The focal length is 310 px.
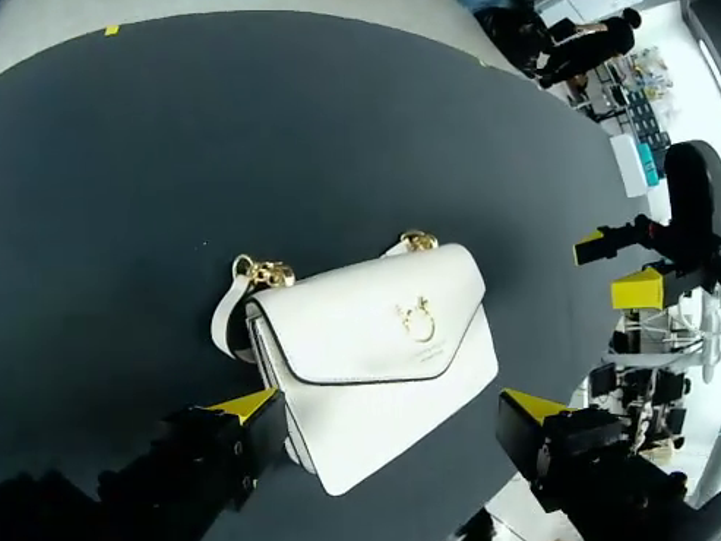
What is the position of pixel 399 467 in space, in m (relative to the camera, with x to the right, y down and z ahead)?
(0.036, 0.199, 0.266)

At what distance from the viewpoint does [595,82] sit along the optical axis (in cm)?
315.7

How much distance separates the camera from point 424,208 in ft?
1.061

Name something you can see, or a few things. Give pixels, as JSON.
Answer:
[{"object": "gold ring clasp", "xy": [424, 322]}]

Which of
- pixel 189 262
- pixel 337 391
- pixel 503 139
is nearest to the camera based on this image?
pixel 337 391

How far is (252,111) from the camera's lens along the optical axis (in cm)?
24.1

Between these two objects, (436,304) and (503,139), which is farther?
(503,139)

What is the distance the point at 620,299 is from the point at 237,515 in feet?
1.156

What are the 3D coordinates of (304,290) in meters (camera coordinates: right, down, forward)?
(-0.034, 0.012, 0.187)

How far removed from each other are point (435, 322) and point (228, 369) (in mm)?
159

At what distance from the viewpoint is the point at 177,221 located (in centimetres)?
20.3

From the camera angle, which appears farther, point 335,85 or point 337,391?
point 335,85

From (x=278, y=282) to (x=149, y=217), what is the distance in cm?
11.6

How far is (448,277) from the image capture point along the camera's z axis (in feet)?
0.812

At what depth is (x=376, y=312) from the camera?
20.2 cm

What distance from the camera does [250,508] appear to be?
19.1 centimetres

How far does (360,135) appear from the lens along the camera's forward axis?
0.968ft

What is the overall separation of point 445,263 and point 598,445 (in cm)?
20.2
